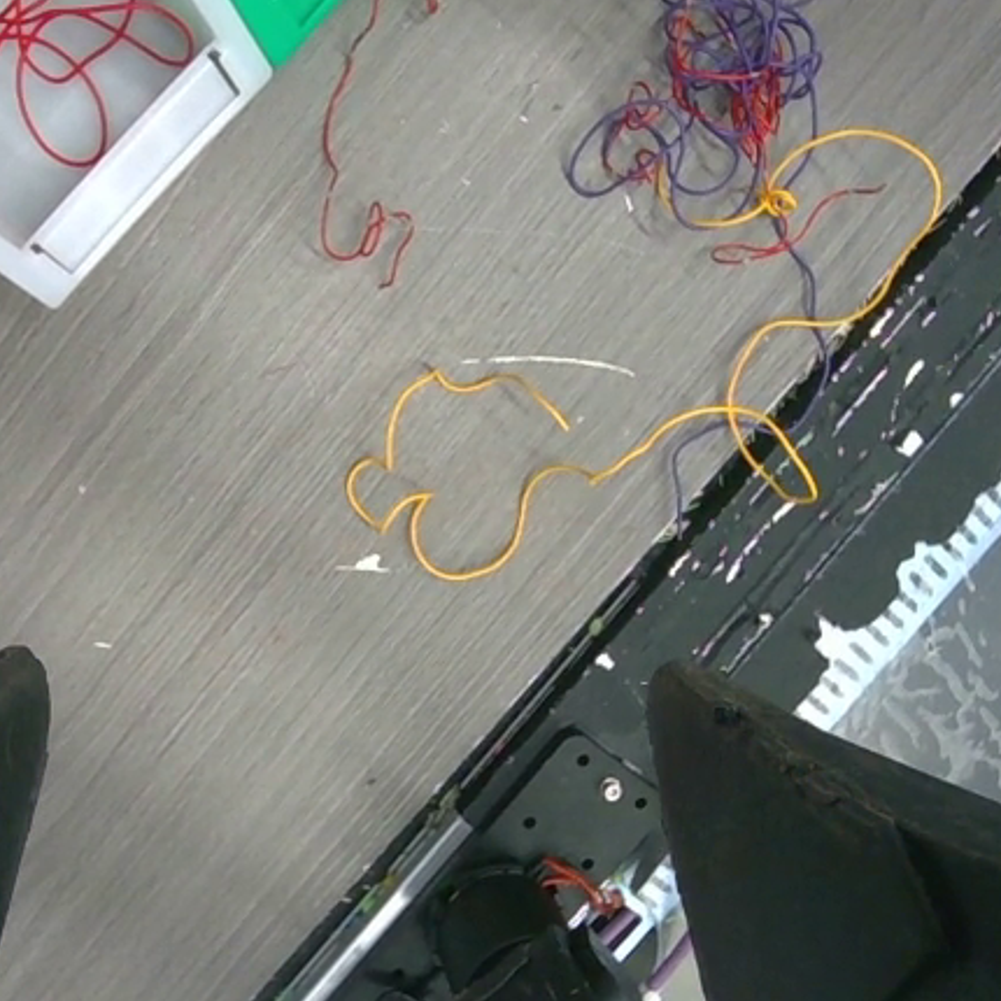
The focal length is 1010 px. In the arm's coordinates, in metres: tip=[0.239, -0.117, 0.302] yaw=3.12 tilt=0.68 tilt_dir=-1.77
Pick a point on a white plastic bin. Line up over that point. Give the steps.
White plastic bin: pixel (36, 213)
Going straight down, the gripper lands at: (258, 448)
Offset right in the picture ≈ -0.085 m
Offset up in the picture ≈ 0.094 m
Picture right, in the arm's axes = (cos(yaw), sin(yaw)) = (cos(3.12), sin(3.12)) = (-1.000, 0.022)
Picture up, in the arm's axes = (-sin(yaw), cos(yaw)) = (-0.022, -1.000)
Move = offset right × picture right + offset up × picture up = -0.085 × (-1.000, 0.022) + 0.094 × (-0.022, -1.000) = (0.083, -0.096) m
Target = tip + move = (0.239, -0.117) + (0.083, -0.096) = (0.322, -0.213) m
Distance to move = √(0.083² + (-0.096)²) = 0.127 m
Lined up before the move (within 0.02 m)? 0.127 ≥ 0.02, so no
